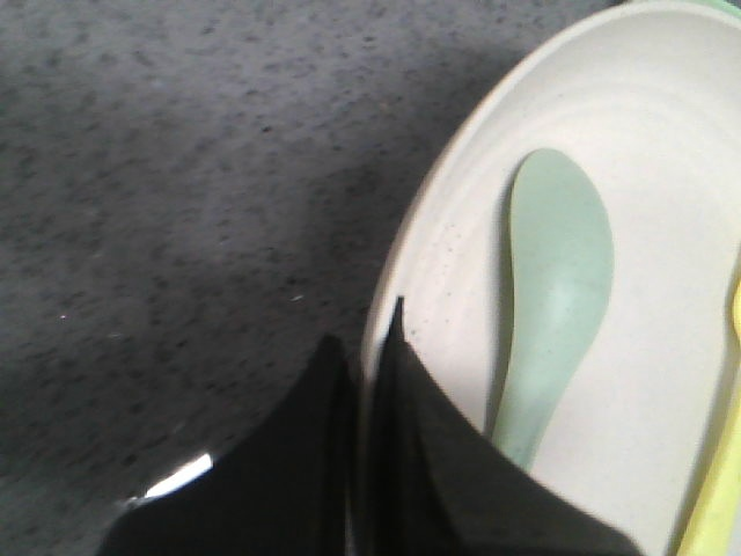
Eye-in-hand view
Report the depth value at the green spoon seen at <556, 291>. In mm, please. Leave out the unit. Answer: 174
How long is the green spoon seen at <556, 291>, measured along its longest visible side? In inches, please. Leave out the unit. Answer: 3.4
